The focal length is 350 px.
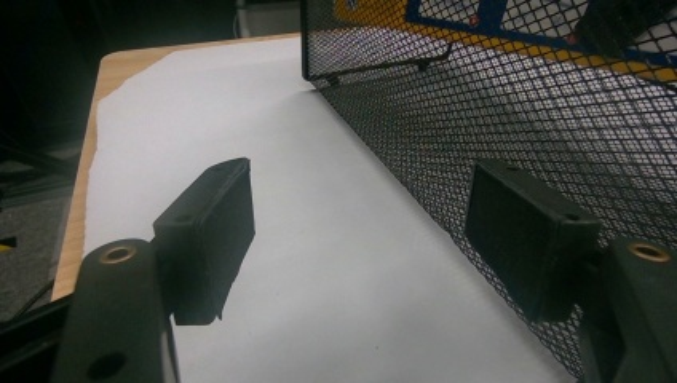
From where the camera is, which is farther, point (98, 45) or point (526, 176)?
point (98, 45)

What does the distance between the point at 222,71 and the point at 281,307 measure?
0.948ft

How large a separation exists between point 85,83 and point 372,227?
146.6 centimetres

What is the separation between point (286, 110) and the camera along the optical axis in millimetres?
307

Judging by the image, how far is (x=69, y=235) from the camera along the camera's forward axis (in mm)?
201

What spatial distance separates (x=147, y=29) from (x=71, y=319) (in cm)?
154.6

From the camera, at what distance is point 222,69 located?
0.37 metres

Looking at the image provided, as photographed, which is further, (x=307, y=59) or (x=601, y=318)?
(x=307, y=59)

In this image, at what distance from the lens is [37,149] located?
4.306ft

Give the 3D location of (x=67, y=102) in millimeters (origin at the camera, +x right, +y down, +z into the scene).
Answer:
(-997, -328, 1265)

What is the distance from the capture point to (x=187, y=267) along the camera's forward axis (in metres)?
0.07

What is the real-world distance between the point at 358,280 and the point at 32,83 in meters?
1.53

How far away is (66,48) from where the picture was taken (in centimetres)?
116.7

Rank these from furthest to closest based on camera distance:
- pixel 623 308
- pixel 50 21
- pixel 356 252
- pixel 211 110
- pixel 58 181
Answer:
pixel 58 181 > pixel 50 21 > pixel 211 110 > pixel 356 252 > pixel 623 308

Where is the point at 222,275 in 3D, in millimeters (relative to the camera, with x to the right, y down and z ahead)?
(-28, 20, 83)

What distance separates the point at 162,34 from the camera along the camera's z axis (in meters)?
1.34

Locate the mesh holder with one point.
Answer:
[518,102]

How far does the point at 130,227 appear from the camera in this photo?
7.79 inches
